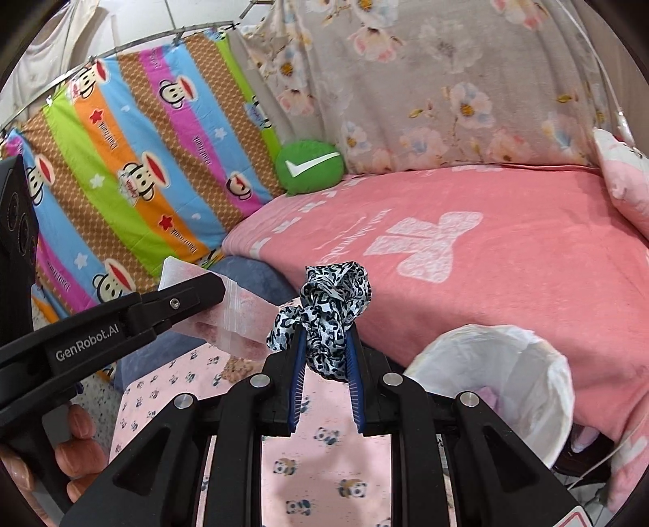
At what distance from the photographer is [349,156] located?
3.701ft

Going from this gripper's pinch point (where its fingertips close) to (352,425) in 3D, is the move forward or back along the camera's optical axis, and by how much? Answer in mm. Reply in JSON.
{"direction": "forward", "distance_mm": 166}

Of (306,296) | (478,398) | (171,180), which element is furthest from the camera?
(171,180)

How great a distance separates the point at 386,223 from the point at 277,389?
24.71 inches

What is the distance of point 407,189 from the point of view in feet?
2.603

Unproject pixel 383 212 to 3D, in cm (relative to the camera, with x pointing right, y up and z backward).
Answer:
(16.9, 17.8, -71.3)

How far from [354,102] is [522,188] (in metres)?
0.743

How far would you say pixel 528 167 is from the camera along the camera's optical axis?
0.591m

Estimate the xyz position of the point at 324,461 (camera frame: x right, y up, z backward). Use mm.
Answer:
(-2, -244, -260)

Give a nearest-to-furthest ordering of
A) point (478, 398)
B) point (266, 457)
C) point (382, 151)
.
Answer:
point (478, 398)
point (266, 457)
point (382, 151)

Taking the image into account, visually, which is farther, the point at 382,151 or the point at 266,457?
the point at 382,151

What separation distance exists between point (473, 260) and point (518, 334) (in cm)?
17.6

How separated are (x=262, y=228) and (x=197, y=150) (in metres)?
0.466

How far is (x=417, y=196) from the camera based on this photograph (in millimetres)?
715

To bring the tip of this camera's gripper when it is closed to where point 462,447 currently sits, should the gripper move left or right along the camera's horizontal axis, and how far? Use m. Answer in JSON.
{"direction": "right", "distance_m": 0.038}

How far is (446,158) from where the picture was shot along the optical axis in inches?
32.49

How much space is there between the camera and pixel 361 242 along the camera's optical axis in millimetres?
613

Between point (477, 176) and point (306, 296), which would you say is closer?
point (306, 296)

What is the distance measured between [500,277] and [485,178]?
47.5cm

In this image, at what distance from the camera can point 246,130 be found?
1.049 metres

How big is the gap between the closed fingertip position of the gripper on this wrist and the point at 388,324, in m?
0.395

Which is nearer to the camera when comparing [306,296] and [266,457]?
[306,296]

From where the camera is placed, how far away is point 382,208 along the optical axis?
2.428 feet

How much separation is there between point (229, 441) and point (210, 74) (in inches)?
53.94

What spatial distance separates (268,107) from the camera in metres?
1.070

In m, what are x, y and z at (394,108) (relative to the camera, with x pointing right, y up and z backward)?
(0.263, 0.638, -0.796)

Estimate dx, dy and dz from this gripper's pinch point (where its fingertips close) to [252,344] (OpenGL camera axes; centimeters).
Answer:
(-4.7, -0.8, -2.0)
